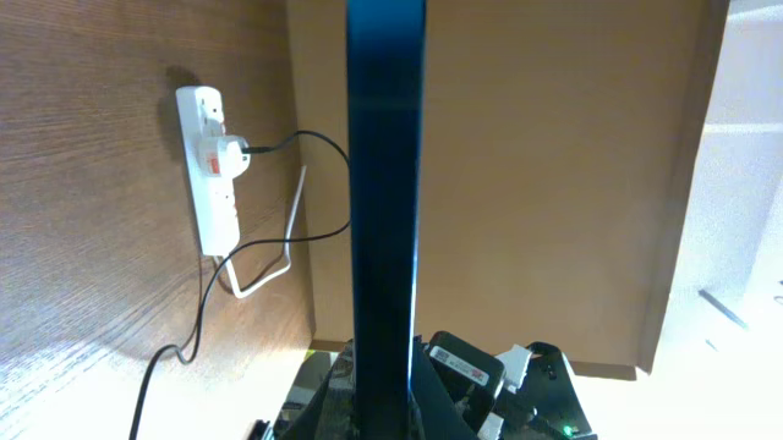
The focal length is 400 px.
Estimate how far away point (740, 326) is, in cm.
238.9
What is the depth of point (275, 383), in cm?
76.1
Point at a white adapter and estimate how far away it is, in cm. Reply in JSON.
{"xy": [215, 159], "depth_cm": 44.8}
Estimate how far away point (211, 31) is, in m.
0.519
